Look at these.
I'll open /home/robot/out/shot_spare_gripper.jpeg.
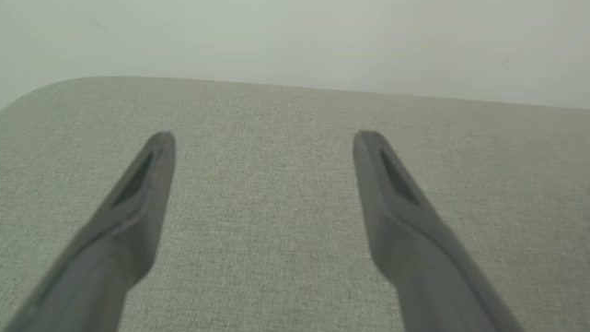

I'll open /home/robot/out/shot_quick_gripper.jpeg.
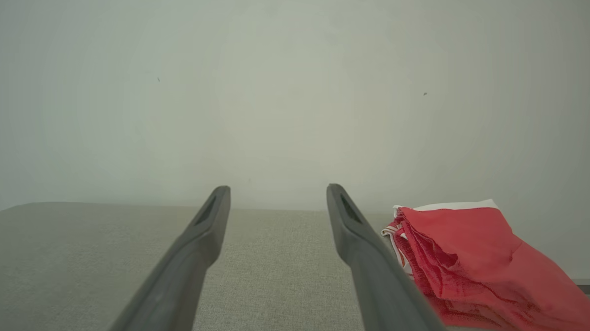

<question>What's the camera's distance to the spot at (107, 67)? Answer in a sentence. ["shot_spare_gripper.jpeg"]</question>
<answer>It's roughly 641 mm from the lens.</answer>
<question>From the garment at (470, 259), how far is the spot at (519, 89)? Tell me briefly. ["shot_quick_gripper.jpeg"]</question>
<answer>Straight line: 454 mm.</answer>
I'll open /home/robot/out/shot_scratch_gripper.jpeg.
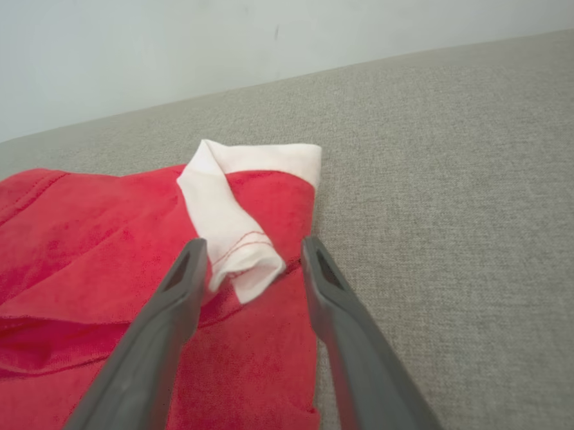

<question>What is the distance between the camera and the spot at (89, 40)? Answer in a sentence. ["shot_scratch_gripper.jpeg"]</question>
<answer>Its depth is about 471 mm.</answer>
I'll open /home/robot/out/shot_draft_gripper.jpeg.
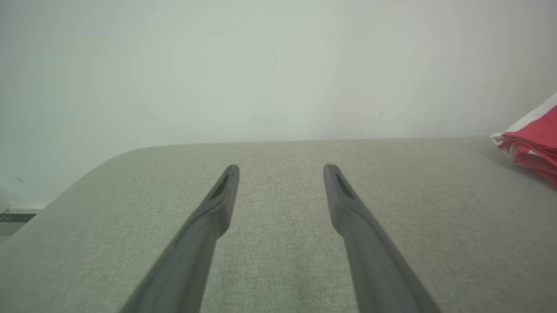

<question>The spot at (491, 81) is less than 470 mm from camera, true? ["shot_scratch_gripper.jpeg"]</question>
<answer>yes</answer>
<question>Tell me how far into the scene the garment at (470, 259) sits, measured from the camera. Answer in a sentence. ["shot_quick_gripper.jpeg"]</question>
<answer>It's 226 mm away.</answer>
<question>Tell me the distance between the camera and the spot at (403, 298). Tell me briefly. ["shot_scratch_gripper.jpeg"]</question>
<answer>Depth: 135 mm.</answer>
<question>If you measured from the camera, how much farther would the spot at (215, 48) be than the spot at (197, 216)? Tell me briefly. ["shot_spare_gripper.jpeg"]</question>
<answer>Around 334 mm, I think.</answer>
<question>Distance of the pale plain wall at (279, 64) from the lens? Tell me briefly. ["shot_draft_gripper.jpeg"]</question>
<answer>Looks like 469 mm.</answer>
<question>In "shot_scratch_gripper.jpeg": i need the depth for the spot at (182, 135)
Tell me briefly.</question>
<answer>Around 282 mm.</answer>
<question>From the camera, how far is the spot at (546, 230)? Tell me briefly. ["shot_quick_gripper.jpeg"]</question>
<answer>562 mm from the camera.</answer>
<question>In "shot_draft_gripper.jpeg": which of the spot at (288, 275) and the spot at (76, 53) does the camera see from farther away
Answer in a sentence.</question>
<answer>The spot at (76, 53) lies farther out.</answer>
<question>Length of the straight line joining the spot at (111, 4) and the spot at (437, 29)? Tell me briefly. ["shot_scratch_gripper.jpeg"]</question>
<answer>~437 mm</answer>
